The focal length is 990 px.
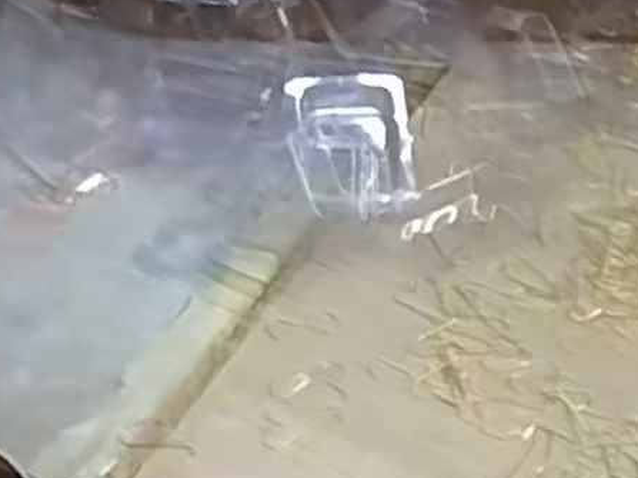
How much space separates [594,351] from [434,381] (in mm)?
88

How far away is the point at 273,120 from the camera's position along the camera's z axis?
24.79 inches

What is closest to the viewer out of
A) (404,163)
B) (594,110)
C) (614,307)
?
(614,307)

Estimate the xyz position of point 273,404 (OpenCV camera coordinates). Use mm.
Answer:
(-23, 85, 511)

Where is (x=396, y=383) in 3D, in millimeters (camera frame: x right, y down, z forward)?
(40, 75, 518)

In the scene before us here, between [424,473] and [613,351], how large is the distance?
0.416 ft

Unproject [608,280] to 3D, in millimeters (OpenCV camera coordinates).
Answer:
(166, 24, 564)

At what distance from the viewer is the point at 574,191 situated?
2.028 ft

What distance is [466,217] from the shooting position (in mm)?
597

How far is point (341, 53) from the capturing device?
2.159ft

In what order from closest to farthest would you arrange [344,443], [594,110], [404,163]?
[344,443], [404,163], [594,110]

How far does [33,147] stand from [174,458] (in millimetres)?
254

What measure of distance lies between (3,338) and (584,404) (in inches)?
12.11

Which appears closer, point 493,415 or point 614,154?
point 493,415

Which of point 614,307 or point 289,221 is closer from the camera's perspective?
point 614,307

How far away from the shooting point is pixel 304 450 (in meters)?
0.49

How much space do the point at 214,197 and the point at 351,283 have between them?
0.11 meters

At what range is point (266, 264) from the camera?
58.1 cm

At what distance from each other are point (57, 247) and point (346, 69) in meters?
0.22

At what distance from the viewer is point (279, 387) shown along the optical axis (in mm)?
519

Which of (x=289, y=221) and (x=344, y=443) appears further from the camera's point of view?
(x=289, y=221)

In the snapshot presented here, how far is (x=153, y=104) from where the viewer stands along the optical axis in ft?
2.18

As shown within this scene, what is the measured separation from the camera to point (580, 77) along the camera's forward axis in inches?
26.97
